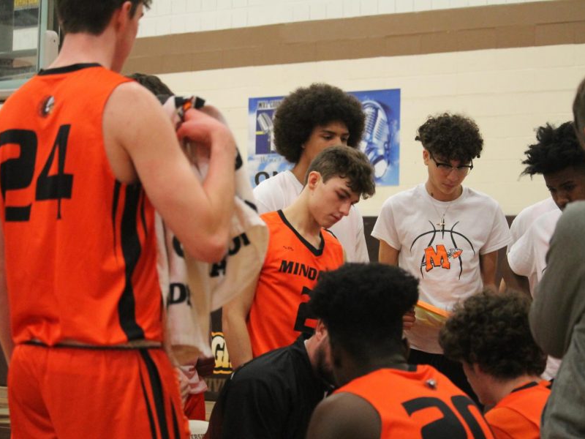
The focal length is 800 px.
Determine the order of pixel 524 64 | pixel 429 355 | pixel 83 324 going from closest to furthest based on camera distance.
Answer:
pixel 83 324
pixel 429 355
pixel 524 64

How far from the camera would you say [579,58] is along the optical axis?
23.4ft

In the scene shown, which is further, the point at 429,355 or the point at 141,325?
the point at 429,355

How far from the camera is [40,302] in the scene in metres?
1.82

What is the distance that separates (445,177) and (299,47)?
13.5 ft

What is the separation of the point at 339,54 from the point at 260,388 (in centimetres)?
564

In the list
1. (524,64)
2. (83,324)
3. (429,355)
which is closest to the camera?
(83,324)

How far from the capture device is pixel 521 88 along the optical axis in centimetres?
726

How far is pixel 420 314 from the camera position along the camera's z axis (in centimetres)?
403

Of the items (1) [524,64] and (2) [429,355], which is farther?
(1) [524,64]

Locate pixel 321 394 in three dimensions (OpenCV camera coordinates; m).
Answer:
(0.10, 0.63, 2.90)

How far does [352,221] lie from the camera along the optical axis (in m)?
4.09

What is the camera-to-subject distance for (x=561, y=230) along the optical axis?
1844 millimetres

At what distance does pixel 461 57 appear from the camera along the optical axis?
745cm

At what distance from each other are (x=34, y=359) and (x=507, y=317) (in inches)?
63.7

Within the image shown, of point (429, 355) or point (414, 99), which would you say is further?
point (414, 99)

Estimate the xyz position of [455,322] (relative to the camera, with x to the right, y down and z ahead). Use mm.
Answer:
(568, 359, 2801)

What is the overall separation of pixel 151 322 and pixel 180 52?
7.06 m

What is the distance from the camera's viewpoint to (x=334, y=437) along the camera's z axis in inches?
73.6

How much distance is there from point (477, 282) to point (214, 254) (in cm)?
280

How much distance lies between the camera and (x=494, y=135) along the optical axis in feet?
24.0

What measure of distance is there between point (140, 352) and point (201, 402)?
2.32 meters

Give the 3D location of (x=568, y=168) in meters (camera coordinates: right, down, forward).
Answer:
(1.24, -0.23, 3.62)
